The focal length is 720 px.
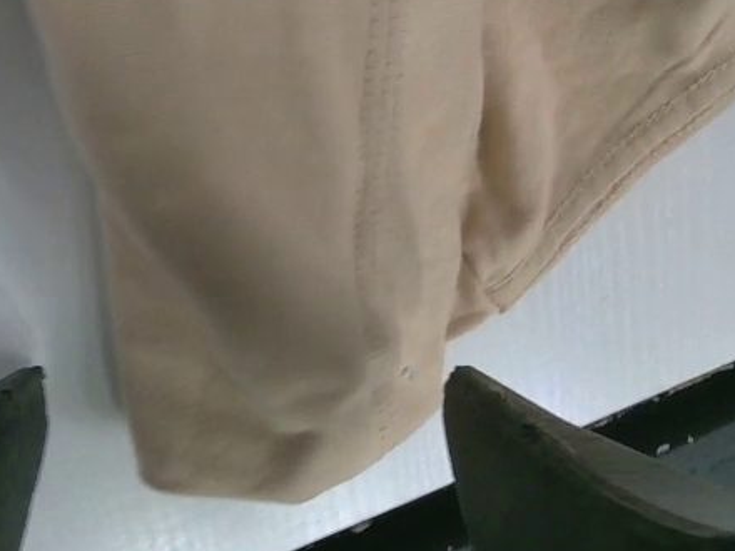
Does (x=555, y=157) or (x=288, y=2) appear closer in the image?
(x=288, y=2)

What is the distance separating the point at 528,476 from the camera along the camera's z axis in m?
0.110

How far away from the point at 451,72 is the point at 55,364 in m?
0.098

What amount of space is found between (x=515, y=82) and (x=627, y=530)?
12.1 cm

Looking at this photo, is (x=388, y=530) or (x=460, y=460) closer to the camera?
(x=460, y=460)

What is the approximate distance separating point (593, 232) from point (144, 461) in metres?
0.132

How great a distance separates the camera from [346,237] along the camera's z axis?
0.425ft

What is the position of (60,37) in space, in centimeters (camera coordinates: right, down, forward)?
(-4.2, -3.3, 9.5)

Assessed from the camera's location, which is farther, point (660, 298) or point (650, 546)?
point (660, 298)

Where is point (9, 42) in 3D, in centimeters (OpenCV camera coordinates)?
(-6.6, -4.3, 12.5)

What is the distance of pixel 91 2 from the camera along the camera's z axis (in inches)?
3.72

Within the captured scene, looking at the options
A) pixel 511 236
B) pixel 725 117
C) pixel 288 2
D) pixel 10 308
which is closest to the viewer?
pixel 288 2

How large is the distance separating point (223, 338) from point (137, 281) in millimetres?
22

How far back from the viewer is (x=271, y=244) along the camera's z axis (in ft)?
0.398

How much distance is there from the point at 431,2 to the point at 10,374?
0.108 meters

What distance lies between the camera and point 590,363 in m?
0.218

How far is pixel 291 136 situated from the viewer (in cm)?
11.6

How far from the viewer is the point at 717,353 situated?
0.243 m

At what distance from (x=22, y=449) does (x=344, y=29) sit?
0.093m

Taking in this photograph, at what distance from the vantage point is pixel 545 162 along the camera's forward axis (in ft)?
0.619

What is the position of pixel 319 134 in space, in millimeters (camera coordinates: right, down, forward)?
(-8, -23, 119)

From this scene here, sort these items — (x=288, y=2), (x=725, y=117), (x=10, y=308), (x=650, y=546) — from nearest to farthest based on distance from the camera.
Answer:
(x=650, y=546) → (x=288, y=2) → (x=10, y=308) → (x=725, y=117)

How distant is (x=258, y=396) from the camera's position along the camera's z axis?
0.141m
